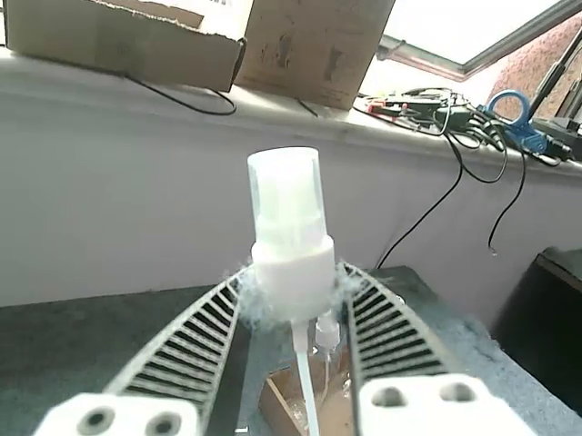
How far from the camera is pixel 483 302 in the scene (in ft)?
3.787

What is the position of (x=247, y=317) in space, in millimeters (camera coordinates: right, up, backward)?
(-12, -28, -110)

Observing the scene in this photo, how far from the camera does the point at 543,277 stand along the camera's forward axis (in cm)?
124.1

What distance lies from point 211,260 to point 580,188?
3.271 ft

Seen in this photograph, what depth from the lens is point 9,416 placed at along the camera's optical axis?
0.369 m

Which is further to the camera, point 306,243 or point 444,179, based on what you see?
point 444,179

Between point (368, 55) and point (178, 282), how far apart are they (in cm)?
42.2

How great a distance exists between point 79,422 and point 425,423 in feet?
0.201

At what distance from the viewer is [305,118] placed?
0.539m

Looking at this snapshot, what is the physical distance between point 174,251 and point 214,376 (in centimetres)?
50.4

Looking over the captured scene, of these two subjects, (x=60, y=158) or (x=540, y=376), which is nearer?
(x=60, y=158)

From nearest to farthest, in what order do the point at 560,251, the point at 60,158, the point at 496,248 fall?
the point at 60,158 → the point at 496,248 → the point at 560,251

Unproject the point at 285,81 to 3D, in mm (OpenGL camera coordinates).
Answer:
(-8, 179, -548)

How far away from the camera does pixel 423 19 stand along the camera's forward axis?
36.52 inches

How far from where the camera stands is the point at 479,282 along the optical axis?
107.3 cm

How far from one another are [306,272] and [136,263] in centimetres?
49.1

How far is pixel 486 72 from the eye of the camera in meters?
1.114

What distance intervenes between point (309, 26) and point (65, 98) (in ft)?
0.971

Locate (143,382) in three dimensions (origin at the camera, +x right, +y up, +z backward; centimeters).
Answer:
(-3.1, -3.5, -8.5)

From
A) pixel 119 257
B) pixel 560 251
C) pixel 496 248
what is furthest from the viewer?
pixel 560 251

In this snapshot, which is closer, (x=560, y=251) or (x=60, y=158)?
(x=60, y=158)

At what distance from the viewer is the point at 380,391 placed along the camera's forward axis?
0.081 meters

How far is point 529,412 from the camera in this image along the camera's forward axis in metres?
0.599
